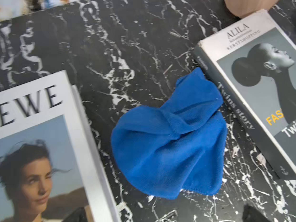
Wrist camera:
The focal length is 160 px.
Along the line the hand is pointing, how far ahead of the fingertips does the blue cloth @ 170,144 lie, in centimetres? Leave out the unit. 14.2
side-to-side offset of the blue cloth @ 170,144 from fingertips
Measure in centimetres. right: 0.4
